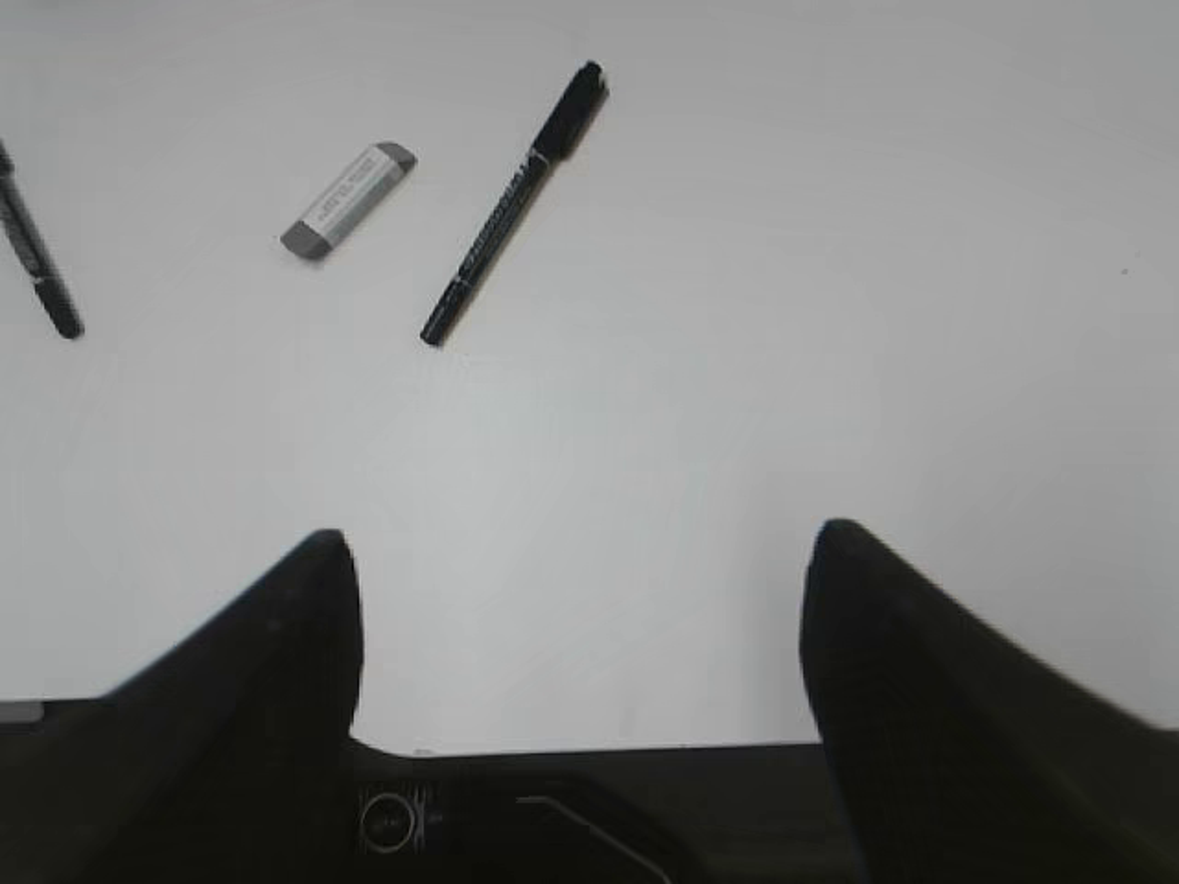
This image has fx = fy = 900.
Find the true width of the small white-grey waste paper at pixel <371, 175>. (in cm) 1.8 cm
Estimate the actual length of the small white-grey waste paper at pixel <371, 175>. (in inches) 2.5 in
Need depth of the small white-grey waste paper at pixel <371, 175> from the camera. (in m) 0.373 m
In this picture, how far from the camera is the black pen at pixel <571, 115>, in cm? 37.2 cm
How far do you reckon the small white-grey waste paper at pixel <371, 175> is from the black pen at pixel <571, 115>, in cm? 8.6 cm
